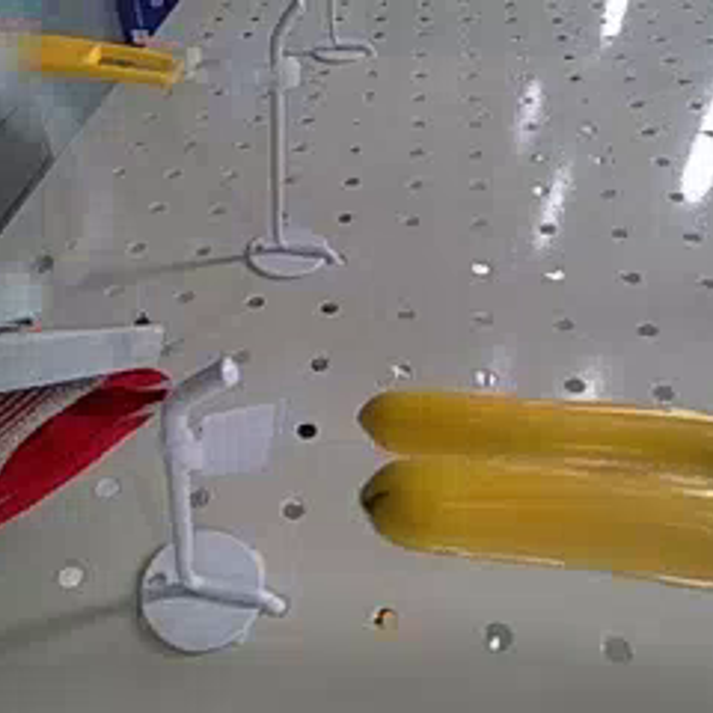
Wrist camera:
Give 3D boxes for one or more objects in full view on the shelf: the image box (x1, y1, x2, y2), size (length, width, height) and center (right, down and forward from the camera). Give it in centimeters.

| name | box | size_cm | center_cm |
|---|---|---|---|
| white hook | [143, 356, 288, 651] | [3.3, 3.0, 9.8] | [-3.8, 3.2, 13.5] |

